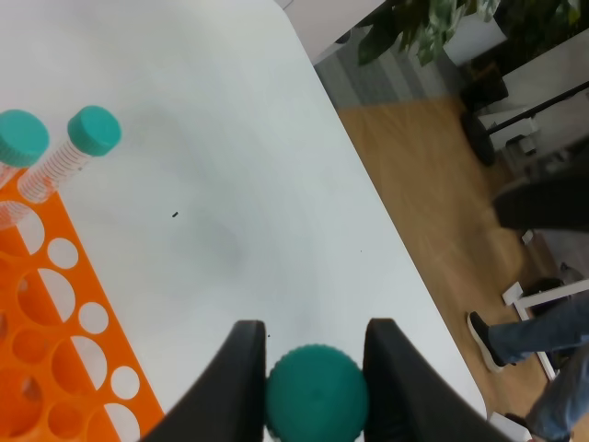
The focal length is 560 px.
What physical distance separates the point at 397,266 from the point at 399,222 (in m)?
1.977

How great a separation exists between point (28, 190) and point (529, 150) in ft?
14.468

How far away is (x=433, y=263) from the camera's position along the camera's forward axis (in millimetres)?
2695

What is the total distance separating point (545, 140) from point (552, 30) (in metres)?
0.790

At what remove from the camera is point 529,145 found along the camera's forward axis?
4.228m

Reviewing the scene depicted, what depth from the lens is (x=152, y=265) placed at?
0.379m

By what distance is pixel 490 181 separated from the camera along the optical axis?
3.937 metres

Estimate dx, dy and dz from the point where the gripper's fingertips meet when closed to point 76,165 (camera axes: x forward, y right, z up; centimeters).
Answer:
(12.6, -10.2, 5.6)

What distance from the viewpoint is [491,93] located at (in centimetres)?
436.9

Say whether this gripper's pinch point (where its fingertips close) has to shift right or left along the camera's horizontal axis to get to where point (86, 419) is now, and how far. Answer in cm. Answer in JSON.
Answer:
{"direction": "left", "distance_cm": 9.8}

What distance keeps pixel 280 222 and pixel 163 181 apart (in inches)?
4.97

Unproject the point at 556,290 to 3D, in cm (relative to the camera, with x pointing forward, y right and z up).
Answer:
(330.2, 150.5, -39.0)

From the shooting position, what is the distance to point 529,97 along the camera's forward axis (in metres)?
4.220

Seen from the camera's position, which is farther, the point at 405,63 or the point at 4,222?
the point at 405,63

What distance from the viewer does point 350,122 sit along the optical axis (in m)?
2.597

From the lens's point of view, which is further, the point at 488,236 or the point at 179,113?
the point at 488,236

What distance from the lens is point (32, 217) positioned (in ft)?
1.050

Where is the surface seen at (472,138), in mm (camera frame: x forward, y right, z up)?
(3988, 1230, 606)

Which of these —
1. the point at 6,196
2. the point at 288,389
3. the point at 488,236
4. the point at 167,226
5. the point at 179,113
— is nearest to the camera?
the point at 288,389

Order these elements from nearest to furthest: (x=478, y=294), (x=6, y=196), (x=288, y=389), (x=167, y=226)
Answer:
(x=288, y=389) → (x=6, y=196) → (x=167, y=226) → (x=478, y=294)

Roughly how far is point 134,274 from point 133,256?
0.042 feet

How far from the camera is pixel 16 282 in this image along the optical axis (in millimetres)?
258

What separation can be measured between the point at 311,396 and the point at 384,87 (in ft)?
10.218

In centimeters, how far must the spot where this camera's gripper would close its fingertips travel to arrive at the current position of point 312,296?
37.8

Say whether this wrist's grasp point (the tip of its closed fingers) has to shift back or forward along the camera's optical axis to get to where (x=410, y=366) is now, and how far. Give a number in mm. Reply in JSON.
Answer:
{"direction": "back", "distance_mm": 25}

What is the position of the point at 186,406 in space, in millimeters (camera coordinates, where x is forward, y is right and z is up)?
(87, -18, -28)
